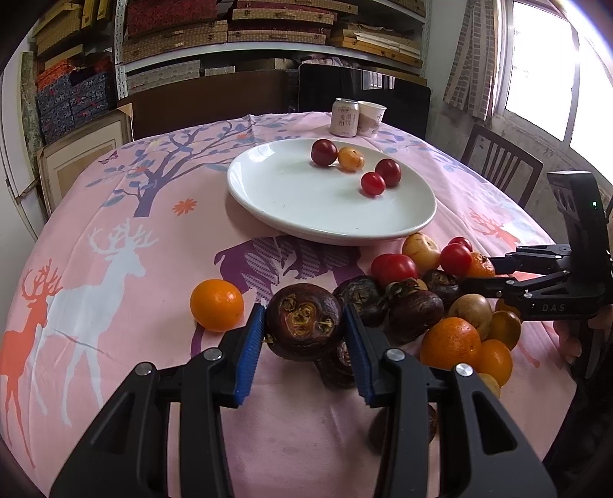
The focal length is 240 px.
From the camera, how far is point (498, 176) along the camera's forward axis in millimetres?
689

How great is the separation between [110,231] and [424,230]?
0.389 m

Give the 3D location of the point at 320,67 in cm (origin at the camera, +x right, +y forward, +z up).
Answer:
(9.0, 94.2, 95.2)

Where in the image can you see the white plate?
(268, 207)

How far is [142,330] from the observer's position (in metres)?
0.144

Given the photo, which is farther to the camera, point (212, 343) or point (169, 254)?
point (169, 254)

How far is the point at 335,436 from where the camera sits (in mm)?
108

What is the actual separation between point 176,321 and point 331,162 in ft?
0.969

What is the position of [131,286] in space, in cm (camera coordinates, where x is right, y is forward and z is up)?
(-15.6, 17.1, -3.1)

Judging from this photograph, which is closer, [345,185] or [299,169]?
[345,185]

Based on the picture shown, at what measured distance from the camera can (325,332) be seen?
10.3 cm

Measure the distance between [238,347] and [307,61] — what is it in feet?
4.746

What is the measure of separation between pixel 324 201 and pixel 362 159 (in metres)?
0.114

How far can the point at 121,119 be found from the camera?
0.739 m

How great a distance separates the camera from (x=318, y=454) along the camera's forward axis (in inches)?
3.87

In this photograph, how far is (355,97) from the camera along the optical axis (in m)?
1.102

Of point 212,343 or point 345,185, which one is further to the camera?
point 345,185

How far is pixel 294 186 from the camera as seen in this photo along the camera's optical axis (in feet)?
0.965

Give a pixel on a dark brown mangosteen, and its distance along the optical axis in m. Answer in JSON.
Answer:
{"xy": [305, 321], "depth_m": 0.106}
